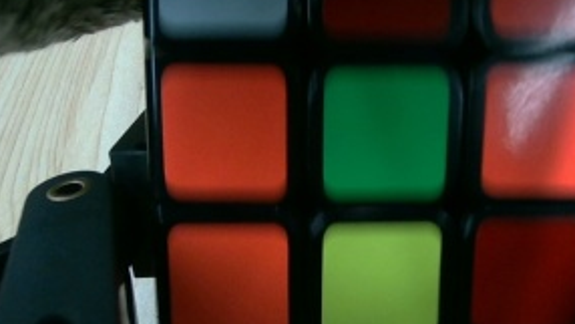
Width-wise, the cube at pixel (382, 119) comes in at 0.018 m.
